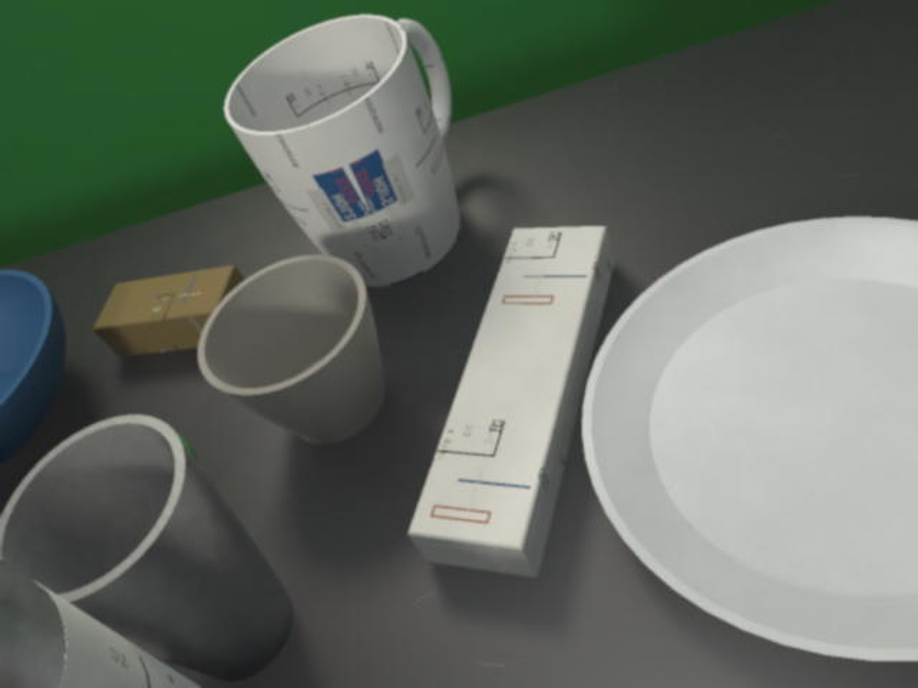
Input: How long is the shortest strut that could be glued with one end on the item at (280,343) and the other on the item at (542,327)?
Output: 0.038 m
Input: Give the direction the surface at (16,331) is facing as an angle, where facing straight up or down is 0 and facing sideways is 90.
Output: 46 deg
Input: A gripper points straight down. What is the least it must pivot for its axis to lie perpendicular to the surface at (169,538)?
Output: 85 deg
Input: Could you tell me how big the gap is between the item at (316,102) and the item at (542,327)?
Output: 0.040 m
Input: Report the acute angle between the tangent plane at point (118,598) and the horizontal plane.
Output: 85 deg
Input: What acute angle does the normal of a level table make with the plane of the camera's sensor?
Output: 46 deg
